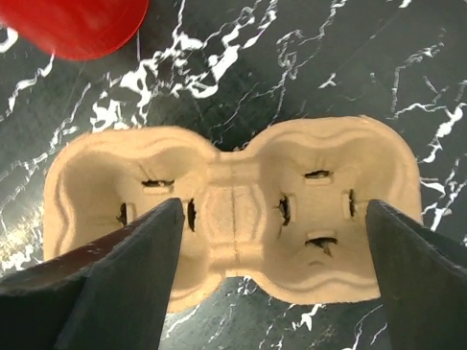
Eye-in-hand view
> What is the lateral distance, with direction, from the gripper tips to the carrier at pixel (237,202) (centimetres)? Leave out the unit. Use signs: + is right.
-2.2
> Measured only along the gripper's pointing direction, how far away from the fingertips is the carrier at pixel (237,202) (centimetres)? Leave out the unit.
4.1
